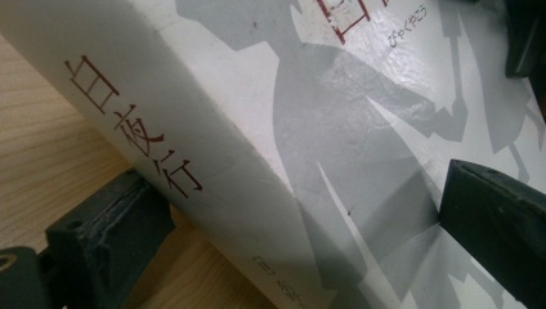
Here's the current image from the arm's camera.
depth from camera for point column 72, row 282
Answer in inches. Format: JSON
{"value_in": 2.2}
Order point column 443, row 72 and point column 157, row 142 by distance to the camera: which is closest? Format: JSON
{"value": "point column 157, row 142"}
Find how much deeper point column 416, row 159 is than point column 57, row 68 in this image. Answer in inches. Format: JSON
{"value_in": 0.9}
Is the separation between point column 357, row 268 and the camera under 2 inches? Format: JSON
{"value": false}
How far does the camera sit from point column 518, row 34, in inches? Format: JSON
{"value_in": 5.4}
Between point column 357, row 268 and point column 443, row 72, what's the distance, in inches? Format: JSON
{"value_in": 2.8}
